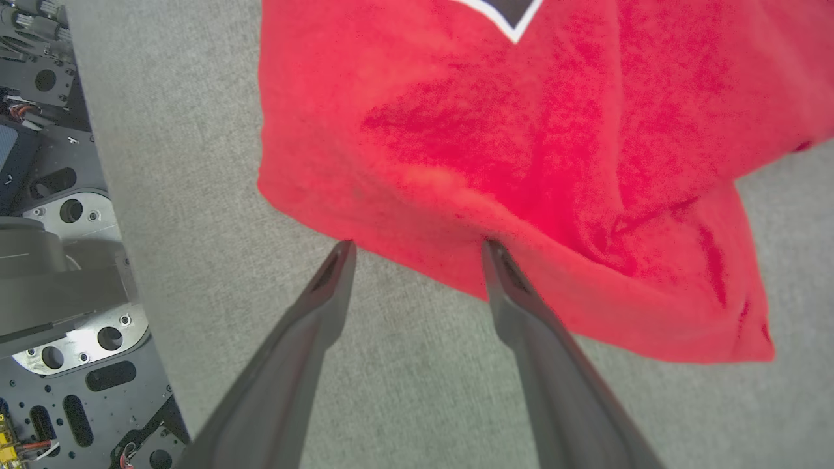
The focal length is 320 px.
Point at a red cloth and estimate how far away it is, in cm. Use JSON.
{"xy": [563, 144], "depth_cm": 10.9}
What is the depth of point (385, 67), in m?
0.094
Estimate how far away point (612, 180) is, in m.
0.110
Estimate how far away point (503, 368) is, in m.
0.125
